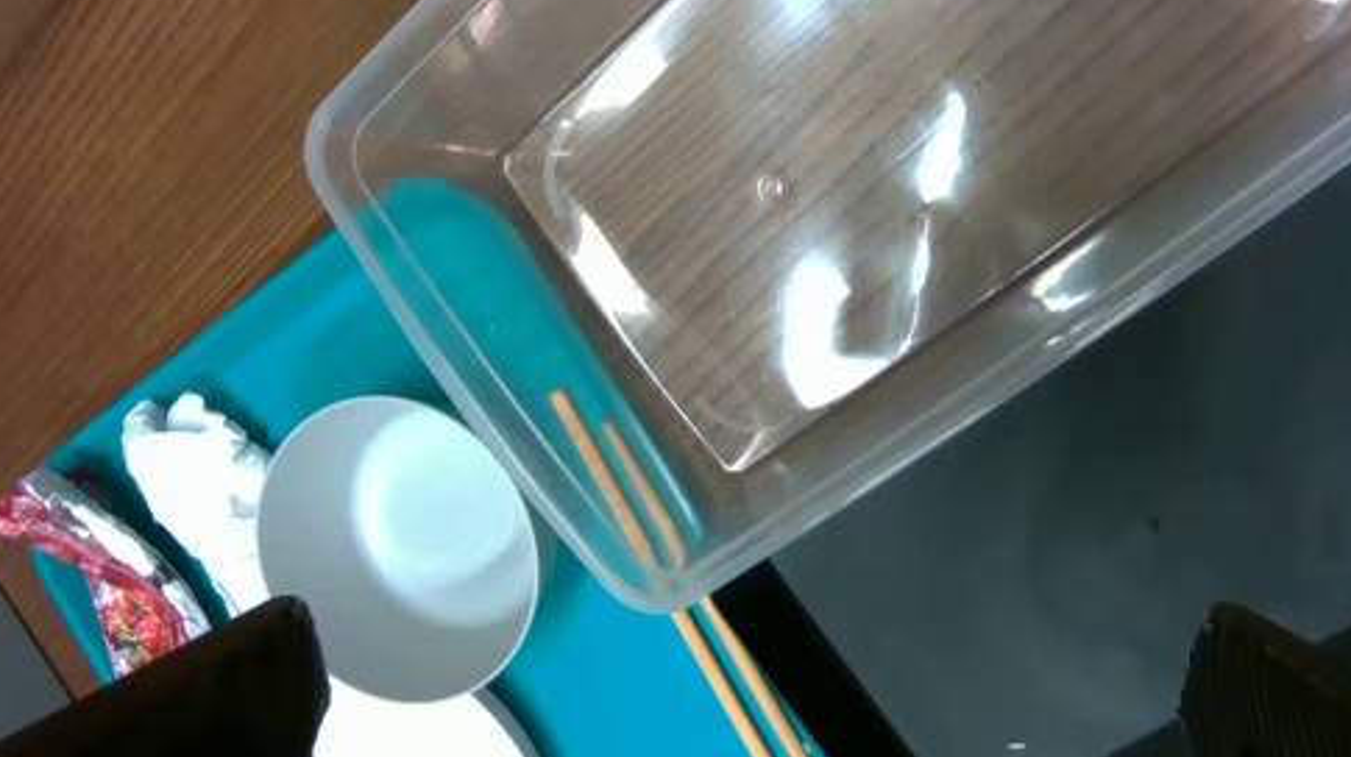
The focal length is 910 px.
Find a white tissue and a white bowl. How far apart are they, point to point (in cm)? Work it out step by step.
White tissue: pixel (196, 466), depth ≈ 38.4 cm
White bowl: pixel (396, 530), depth ≈ 38.7 cm
Difference across the image ≈ 9.0 cm
Depth difference = 38.7 − 38.4 = 0.3 cm
Total distance = √(difference across the image² + depth difference²) = √(9.0² + 0.3²) = 9.0 cm
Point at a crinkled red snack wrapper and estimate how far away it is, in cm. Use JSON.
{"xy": [48, 516], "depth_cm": 39.2}
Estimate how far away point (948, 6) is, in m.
0.318
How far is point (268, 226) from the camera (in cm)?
39.6
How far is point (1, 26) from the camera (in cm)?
40.3
